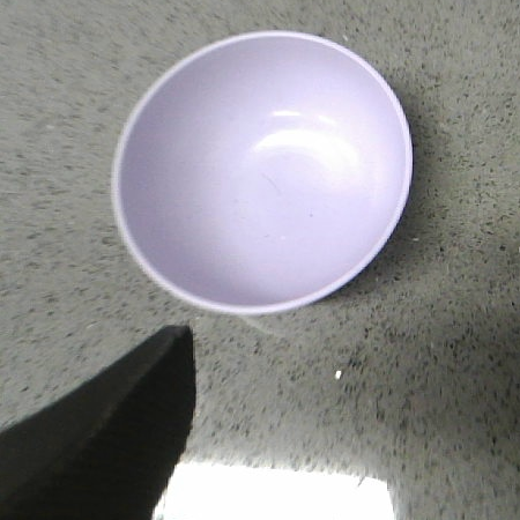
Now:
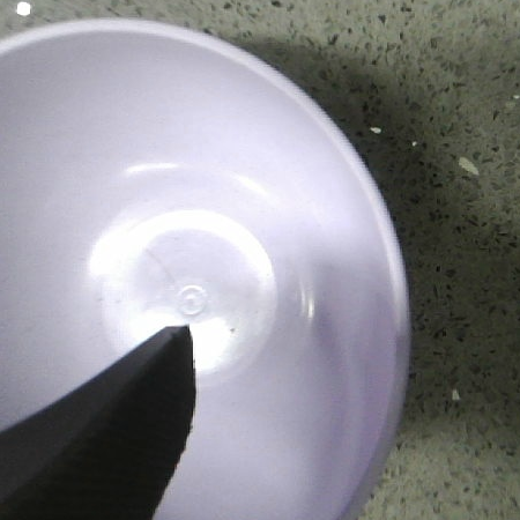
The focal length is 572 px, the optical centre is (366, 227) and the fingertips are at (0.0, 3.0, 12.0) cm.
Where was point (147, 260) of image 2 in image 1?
[265, 173]
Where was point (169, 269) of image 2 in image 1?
[277, 178]
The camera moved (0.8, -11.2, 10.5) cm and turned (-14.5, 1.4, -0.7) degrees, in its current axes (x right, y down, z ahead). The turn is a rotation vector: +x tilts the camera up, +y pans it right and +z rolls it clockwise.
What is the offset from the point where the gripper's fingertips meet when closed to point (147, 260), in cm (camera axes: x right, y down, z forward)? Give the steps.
Same point in image 1: (265, 173)
Lens distortion: small
With the camera's turn undone = (265, 173) rotated by (14.5, -1.4, 0.7) degrees = (246, 18)
Shift in y = 18 − 260 = -242 px
Pixels from centre = 18 − 227 = -209 px
Depth = (focal length × move down − pixels from centre × move ahead) ÷ shift = (572 × (-11.2) − (-209) × 10.5) ÷ (-242) = (-6406.4 − (-2194.5)) ÷ (-242) = -4211.9 ÷ (-242) = 17.4 cm
Right of the camera = (x − centre x) × depth ÷ focal length = (147 − 366) × 17.4 ÷ 572 = -6.7 cm
Down from the camera = (y − centre y) × depth ÷ focal length = (260 − 227) × 17.4 ÷ 572 = 1.0 cm
From the fingertips = (right, down, depth) − fingertips = (-6.7, 1.0, 17.4) − (0.0, 3.0, 12.0) = (-6.7, -2.0, 5.4) cm
Would the fingertips close on that exact spot? no
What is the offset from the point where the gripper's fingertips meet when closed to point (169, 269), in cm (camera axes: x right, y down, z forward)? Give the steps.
Same point in image 1: (277, 178)
Lens distortion: small
With the camera's turn undone = (277, 178) rotated by (14.5, -1.4, 0.7) degrees = (259, 24)
Shift in y = 24 − 269 = -245 px
Pixels from centre = 24 − 227 = -203 px
Depth = (focal length × move down − pixels from centre × move ahead) ÷ shift = (572 × (-11.2) − (-203) × 10.5) ÷ (-245) = (-6406.4 − (-2131.5)) ÷ (-245) = -4274.9 ÷ (-245) = 17.4 cm
Right of the camera = (x − centre x) × depth ÷ focal length = (169 − 366) × 17.4 ÷ 572 = -6.0 cm
Down from the camera = (y − centre y) × depth ÷ focal length = (269 − 227) × 17.4 ÷ 572 = 1.3 cm
From the fingertips = (right, down, depth) − fingertips = (-6.0, 1.3, 17.4) − (0.0, 3.0, 12.0) = (-6.0, -1.7, 5.4) cm
Would the fingertips close on that exact spot? no
